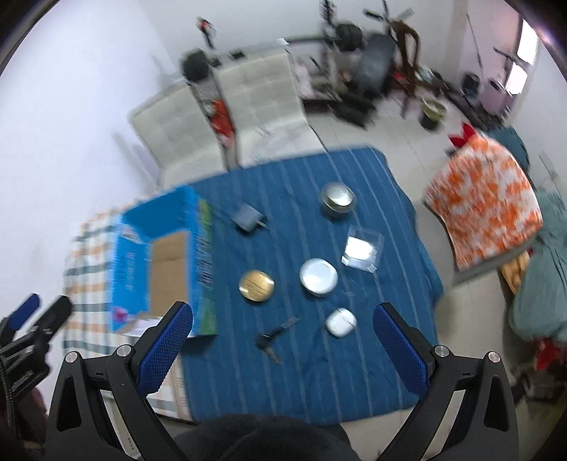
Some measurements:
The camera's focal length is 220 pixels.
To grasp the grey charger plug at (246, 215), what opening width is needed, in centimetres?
7

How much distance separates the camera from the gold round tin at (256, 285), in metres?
0.43

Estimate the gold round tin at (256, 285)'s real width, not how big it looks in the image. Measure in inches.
3

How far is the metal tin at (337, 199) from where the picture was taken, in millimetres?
442

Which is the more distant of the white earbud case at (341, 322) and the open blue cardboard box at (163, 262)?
open blue cardboard box

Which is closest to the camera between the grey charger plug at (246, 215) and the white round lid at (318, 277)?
white round lid

